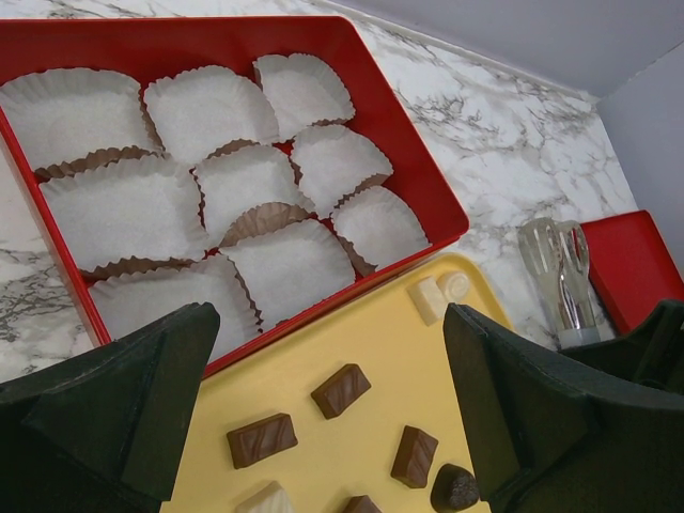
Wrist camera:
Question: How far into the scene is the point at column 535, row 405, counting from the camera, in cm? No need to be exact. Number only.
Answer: 8

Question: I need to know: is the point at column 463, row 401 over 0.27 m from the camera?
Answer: No.

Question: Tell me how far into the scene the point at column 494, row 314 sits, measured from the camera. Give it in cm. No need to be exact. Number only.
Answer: 37

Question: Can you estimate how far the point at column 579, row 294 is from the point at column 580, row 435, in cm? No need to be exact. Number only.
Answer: 40

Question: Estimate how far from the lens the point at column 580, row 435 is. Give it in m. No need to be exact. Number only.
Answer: 0.07

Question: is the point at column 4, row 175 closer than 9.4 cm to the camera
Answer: No.

